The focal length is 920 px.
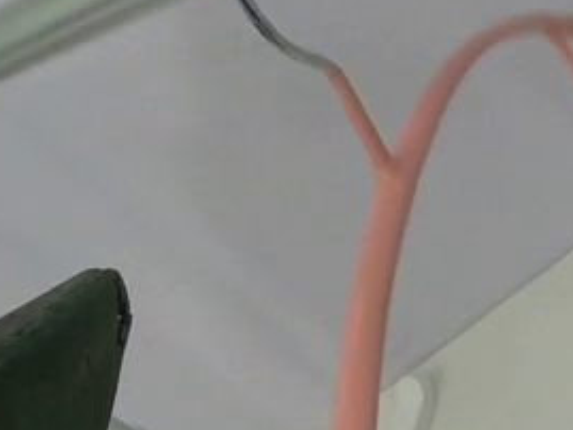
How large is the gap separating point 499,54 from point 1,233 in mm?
402

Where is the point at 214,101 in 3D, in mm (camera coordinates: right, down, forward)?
(-51, -84, 686)

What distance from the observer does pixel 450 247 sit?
79.2cm

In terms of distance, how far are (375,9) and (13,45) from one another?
424 millimetres

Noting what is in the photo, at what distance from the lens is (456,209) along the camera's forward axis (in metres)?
0.77

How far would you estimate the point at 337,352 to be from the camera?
835mm

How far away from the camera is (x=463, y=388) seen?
0.80 m

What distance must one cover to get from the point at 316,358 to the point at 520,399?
0.613ft

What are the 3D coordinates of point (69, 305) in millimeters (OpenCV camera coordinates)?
(-29, 12, 129)

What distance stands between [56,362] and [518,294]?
744 mm

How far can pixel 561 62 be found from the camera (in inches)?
28.23

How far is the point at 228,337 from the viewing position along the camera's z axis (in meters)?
0.80

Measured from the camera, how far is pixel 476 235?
0.79 meters

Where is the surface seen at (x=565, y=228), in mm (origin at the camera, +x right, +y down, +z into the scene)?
(251, 12, 803)

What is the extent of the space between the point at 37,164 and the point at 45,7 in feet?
1.45

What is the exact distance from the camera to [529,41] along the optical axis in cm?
70.2

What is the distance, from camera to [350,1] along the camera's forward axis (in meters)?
0.66

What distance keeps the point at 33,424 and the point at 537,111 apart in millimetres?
673
